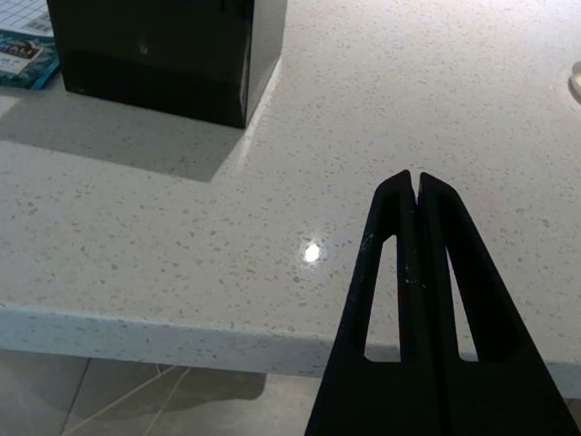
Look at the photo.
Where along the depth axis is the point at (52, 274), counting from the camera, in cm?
about 30.8 centimetres
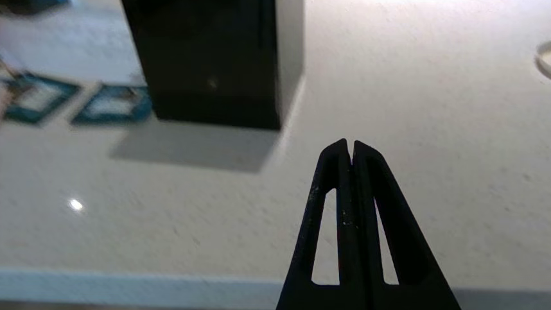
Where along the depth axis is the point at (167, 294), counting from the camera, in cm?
about 30.8 centimetres
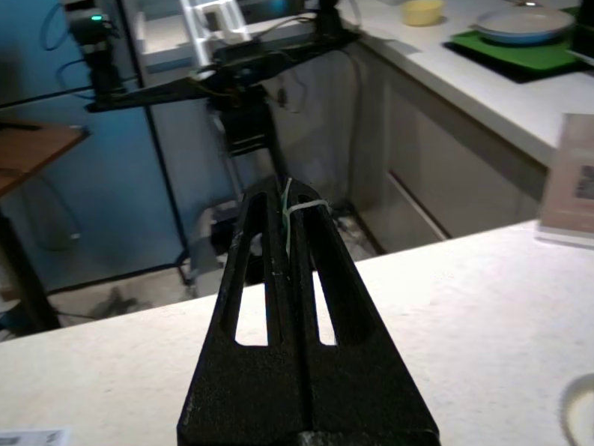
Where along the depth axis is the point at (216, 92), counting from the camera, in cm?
about 130.4 centimetres
